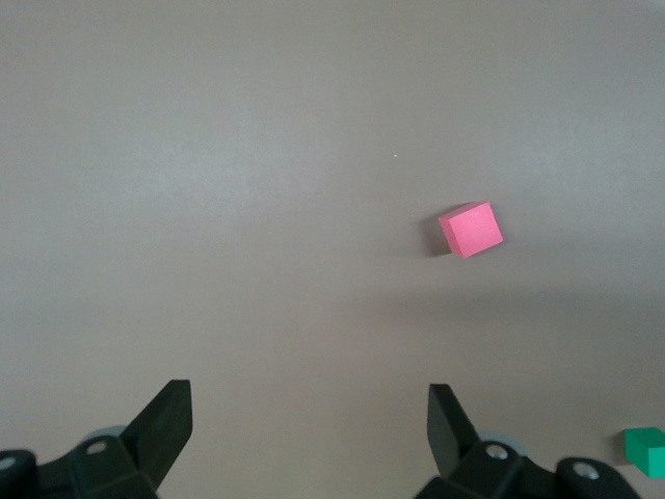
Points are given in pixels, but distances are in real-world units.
### For the log: distance between the spot at 578,94 and the spot at 590,456? No need to be exact.
573mm

### From this vantage point, how far off is the spot at 592,274? No need to be exact.
616mm

### Camera distance of the spot at 578,94? No need to be exact.
582mm

